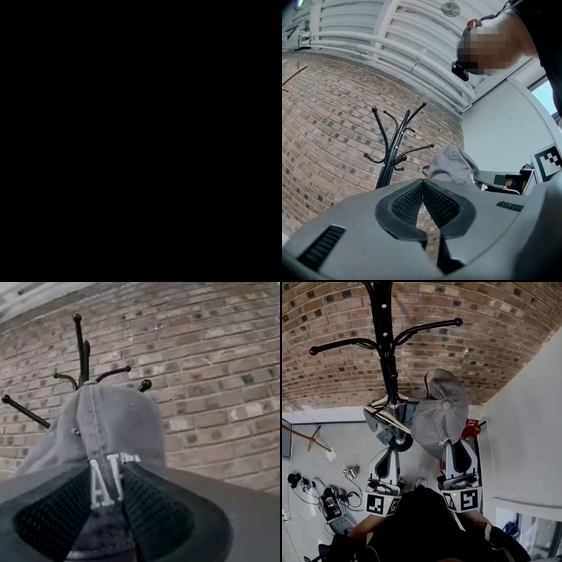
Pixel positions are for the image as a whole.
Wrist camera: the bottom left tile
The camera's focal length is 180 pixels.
In this picture, how far from the camera is the spot at pixel column 4, row 475 in mm? Answer: 765 mm
In this picture, how far from the camera is the spot at pixel column 196, row 294 in mm? Answer: 812 mm
In this picture, how far from the camera is the spot at pixel column 241, row 371 in mm? Answer: 678 mm
In this picture, how far from the camera is the spot at pixel column 143, row 299 in mm? Answer: 878 mm
In this picture, how far from the camera is the spot at pixel column 28, row 390 in mm? Answer: 870 mm
In this picture, how far from the camera is the spot at pixel column 193, row 329 in mm? Answer: 767 mm
What's the camera depth reading for the spot at pixel column 54, row 355 in mm? Answer: 900 mm
